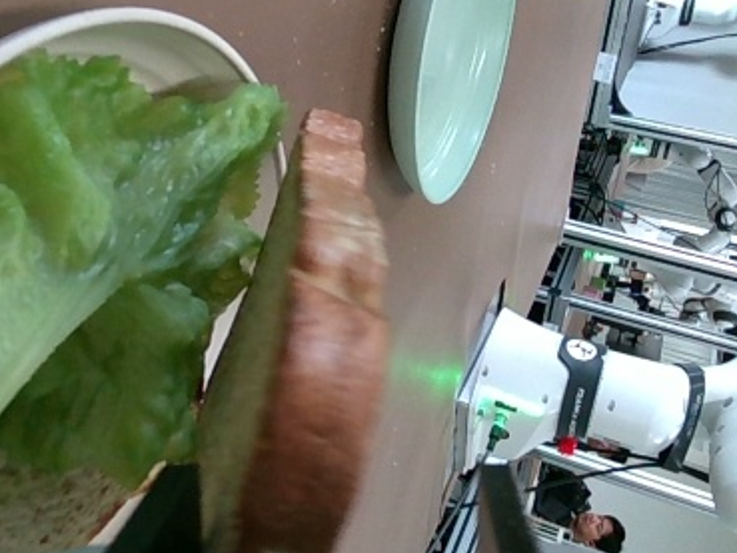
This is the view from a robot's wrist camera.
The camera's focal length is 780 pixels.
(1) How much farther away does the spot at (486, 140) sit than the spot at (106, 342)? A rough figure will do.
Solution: 504 millimetres
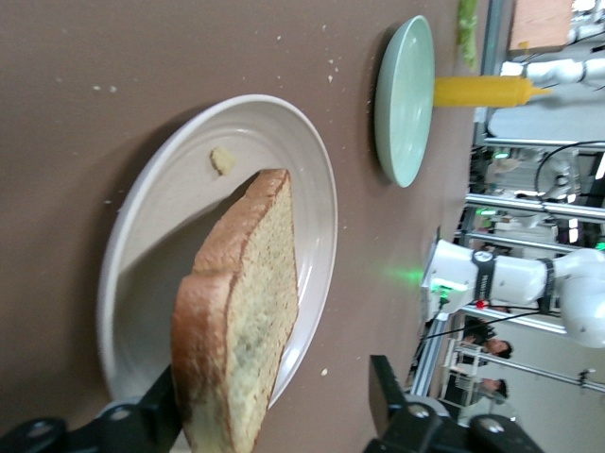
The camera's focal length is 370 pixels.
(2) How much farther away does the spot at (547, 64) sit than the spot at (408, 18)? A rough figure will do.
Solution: 1636 millimetres
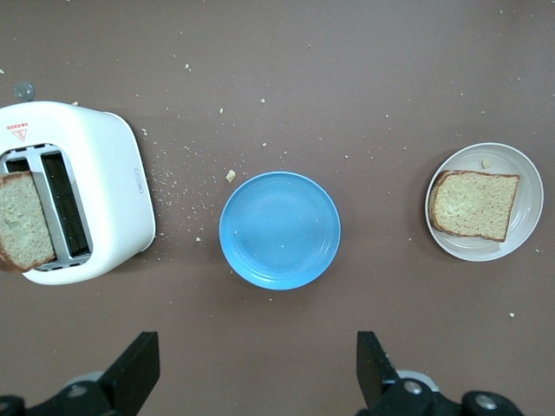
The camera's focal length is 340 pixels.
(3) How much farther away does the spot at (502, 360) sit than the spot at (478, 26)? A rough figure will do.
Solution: 87 millimetres
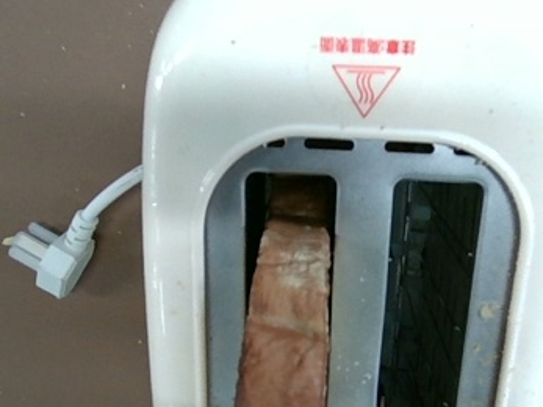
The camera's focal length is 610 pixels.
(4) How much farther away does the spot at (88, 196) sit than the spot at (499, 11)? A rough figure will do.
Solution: 191 millimetres
